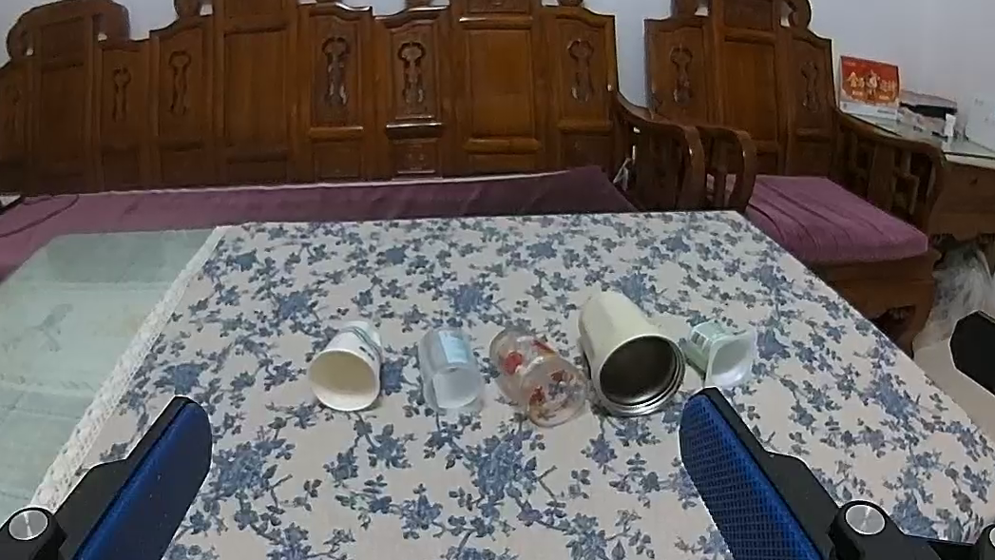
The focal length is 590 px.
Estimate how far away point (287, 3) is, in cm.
157.6
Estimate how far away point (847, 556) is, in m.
0.06
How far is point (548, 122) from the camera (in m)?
1.65
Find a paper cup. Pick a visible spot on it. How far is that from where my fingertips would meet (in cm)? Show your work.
Where the fingertips would meet: pixel (446, 385), depth ~ 13.1 cm
Paper cup: pixel (345, 370), depth ~ 55.2 cm
Ahead = object depth - fingertip depth = 55.2 - 13.1 = 42.1 cm
Right of the fingertips ~ -9.9 cm
Down from the fingertips ~ 9.8 cm
Straight-line distance = sqrt(ahead**2 + right**2 + down**2) = sqrt(42.1**2 + (-9.9)**2 + 9.8**2) = 44.3 cm
